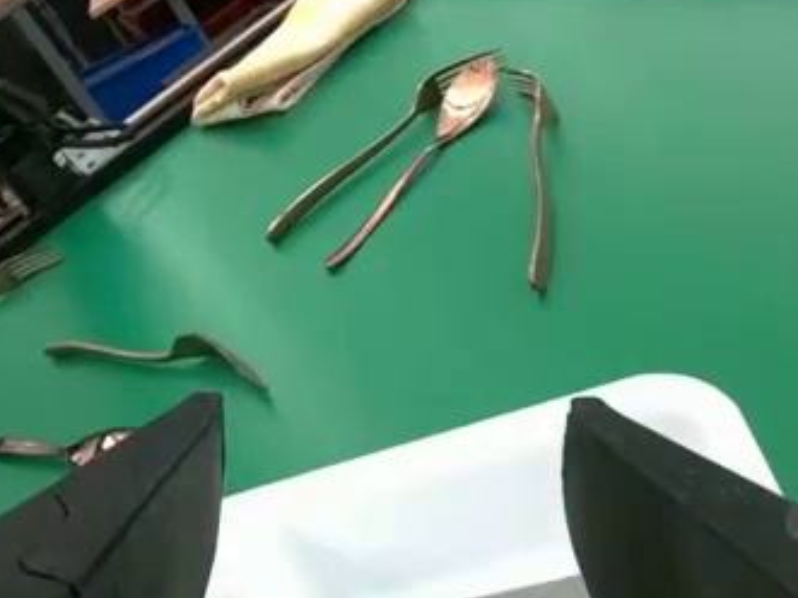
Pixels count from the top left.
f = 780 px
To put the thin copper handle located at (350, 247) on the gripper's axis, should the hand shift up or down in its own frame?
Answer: Down
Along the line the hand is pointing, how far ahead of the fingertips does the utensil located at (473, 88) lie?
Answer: 14.2 in
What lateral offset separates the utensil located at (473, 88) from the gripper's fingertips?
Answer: 3.0 in right
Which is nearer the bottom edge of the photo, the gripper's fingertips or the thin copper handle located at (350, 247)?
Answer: The gripper's fingertips
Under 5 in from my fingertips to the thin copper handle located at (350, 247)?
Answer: No
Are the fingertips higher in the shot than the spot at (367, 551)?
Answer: Yes
